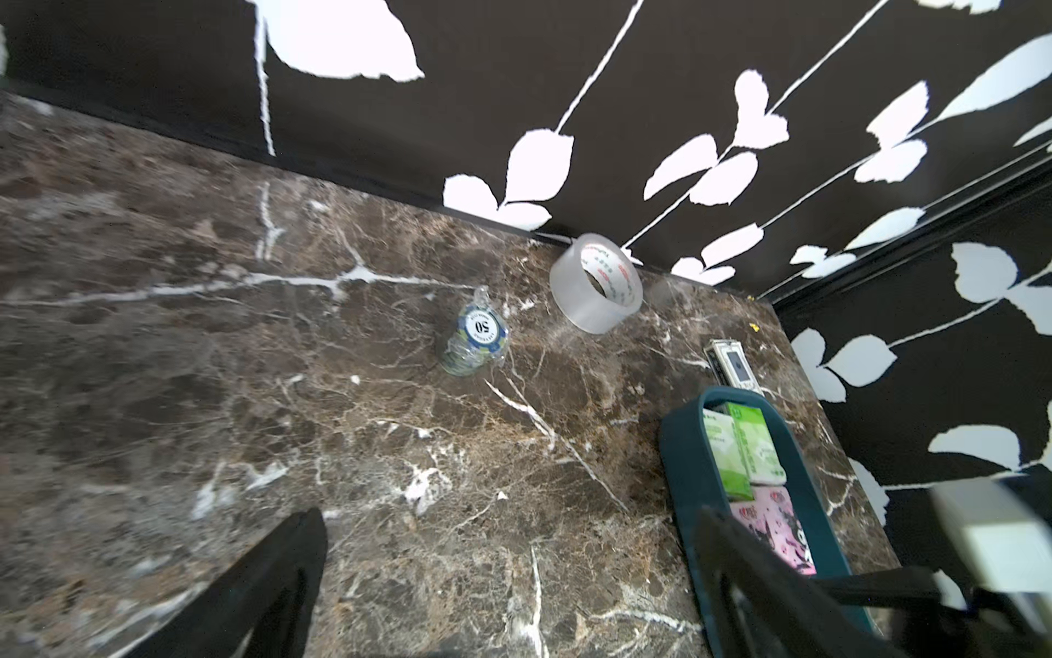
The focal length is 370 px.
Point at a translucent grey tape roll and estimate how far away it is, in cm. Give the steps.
Position in the image: (593, 309)
Endpoints: (567, 248), (621, 320)
Apparent size = √((621 - 567)² + (320 - 248)²) = 90 px
True size ≈ 9.2 cm
Depth = focal length · true size / apparent size = 370 · 9.2 / 90 = 37.8 cm
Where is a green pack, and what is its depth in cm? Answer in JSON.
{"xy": [725, 446], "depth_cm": 34.7}
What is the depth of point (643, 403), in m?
0.409
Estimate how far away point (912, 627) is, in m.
0.196
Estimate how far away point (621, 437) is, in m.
0.370
